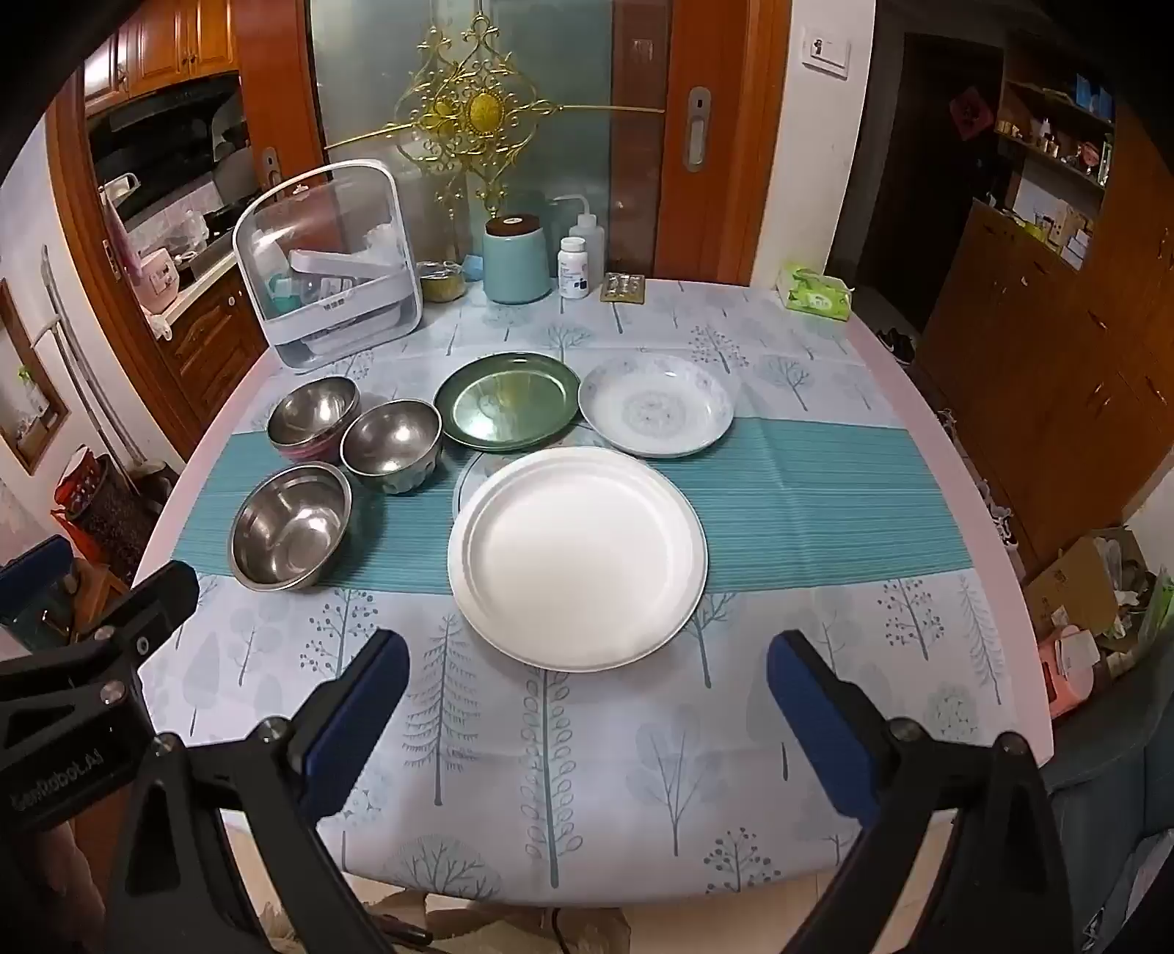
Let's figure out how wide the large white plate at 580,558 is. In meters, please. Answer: It measures about 0.226 m.
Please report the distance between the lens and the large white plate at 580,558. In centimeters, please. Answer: That's 39.9 cm.
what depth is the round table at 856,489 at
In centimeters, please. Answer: 45.0 cm from the camera.
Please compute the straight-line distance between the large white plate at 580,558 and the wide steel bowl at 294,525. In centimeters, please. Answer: 30.6 cm
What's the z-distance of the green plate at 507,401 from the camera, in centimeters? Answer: That's 51.6 cm.
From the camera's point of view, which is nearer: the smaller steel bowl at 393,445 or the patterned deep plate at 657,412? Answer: It's the smaller steel bowl.
